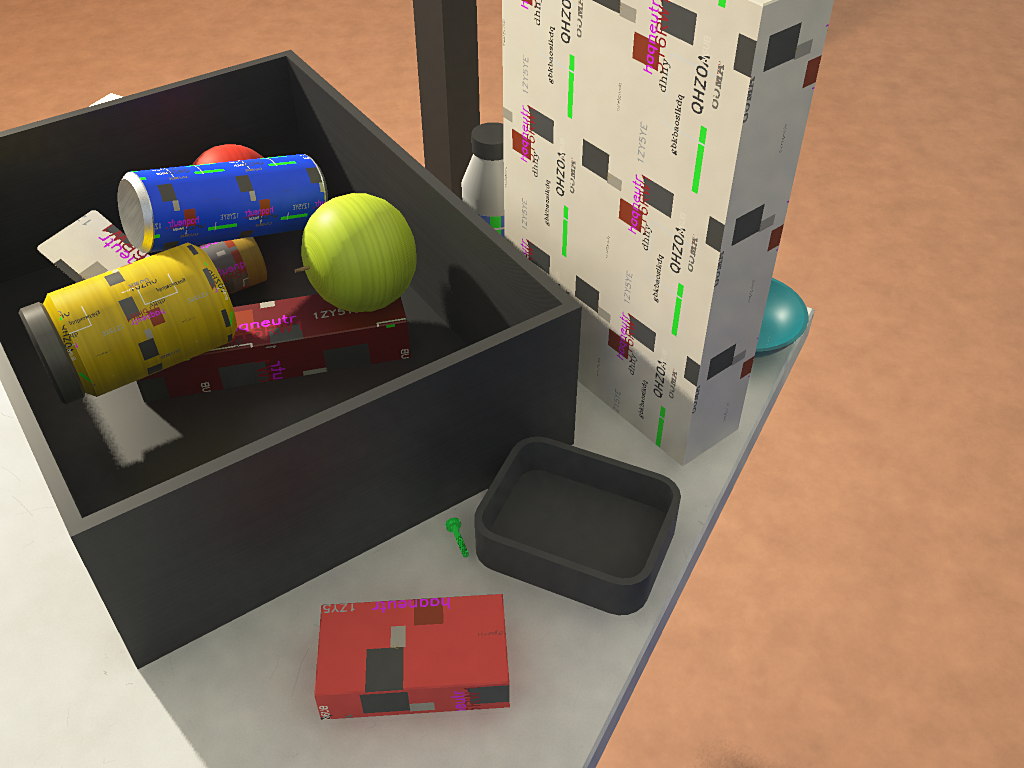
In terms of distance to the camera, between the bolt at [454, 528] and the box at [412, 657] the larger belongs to the bolt.
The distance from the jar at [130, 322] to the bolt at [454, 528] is nine inches.
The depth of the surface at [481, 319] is twenty-eight inches.
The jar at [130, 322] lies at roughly twenty-four inches from the camera.
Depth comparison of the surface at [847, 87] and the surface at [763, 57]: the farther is the surface at [847, 87].
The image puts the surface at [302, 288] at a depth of thirty-one inches.
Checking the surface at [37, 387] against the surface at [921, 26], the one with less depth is the surface at [37, 387].
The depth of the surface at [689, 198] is twenty-one inches.
